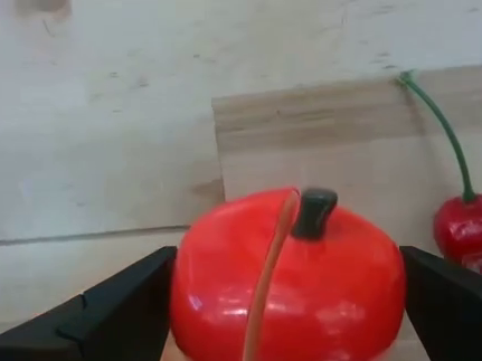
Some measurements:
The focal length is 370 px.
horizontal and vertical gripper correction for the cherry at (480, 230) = 5 centimetres right / 1 centimetre up.
